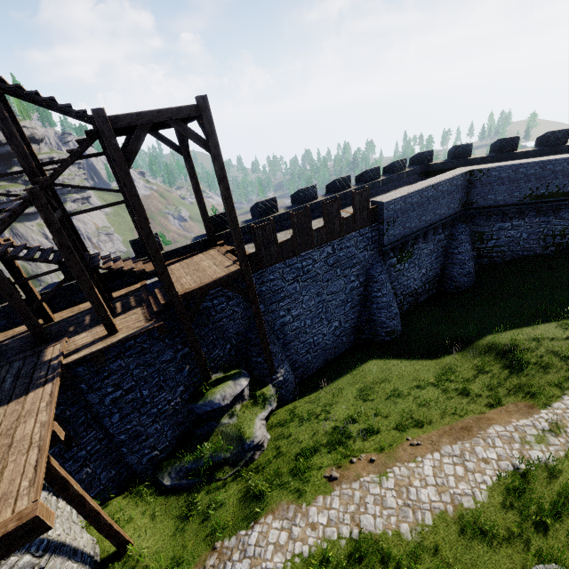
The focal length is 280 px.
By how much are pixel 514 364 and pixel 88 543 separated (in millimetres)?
18556

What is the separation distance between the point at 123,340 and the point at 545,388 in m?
17.0

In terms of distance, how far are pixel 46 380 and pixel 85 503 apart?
144 inches

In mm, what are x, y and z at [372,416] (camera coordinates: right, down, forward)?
(3726, 5561, 11984)

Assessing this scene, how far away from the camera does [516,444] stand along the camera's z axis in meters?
10.0

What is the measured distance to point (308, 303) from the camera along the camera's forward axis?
15.9 meters

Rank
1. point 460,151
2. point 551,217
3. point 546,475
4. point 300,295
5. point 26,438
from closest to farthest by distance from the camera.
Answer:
point 26,438 → point 546,475 → point 300,295 → point 551,217 → point 460,151

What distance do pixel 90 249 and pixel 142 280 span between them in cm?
8040

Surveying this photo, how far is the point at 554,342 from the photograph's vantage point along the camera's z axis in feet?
46.0

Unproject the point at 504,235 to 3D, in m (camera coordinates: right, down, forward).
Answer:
(16.04, -3.60, 20.73)

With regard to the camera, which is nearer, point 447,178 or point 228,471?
point 228,471

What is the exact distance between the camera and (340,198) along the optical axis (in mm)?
19094

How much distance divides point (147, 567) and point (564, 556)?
12.1 m

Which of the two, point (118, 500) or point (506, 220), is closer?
point (118, 500)

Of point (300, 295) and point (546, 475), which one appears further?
point (300, 295)

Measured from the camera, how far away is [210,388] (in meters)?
12.3

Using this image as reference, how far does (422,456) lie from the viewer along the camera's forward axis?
10266mm

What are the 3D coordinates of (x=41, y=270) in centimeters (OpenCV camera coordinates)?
(-5876, -333, 6875)

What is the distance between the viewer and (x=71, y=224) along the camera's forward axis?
11.1 meters

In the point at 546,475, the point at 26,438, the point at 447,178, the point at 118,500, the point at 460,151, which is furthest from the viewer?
the point at 460,151

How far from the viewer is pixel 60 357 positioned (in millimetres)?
9312

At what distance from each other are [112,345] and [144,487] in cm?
620

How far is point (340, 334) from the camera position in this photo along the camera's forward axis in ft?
60.0
